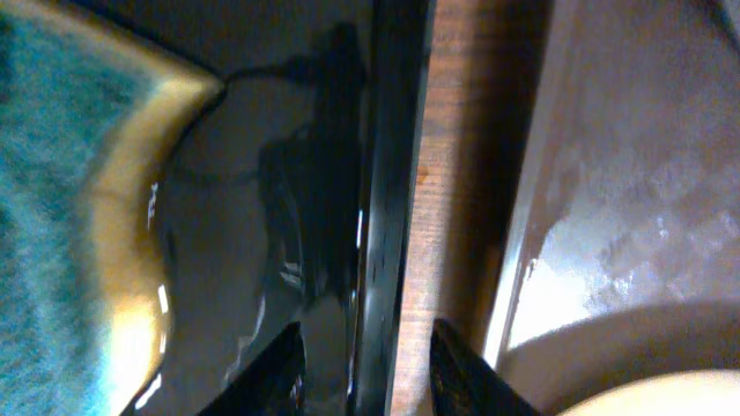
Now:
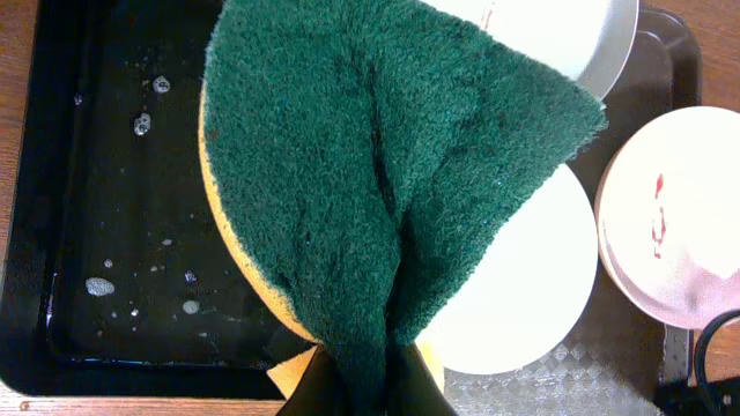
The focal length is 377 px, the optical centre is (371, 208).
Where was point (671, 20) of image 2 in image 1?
out of view
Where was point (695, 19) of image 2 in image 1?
out of view
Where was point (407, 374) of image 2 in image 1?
on the gripper
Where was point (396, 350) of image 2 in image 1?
on the gripper
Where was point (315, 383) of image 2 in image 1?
on the gripper
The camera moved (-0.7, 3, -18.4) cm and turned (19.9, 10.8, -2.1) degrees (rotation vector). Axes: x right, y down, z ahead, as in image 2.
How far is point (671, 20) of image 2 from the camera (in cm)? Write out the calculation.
In image 1: out of view, so can't triangulate
Estimated depth ≈ 34.0 cm
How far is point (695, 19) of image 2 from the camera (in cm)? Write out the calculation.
In image 1: out of view, so can't triangulate
Estimated depth ≈ 35.2 cm
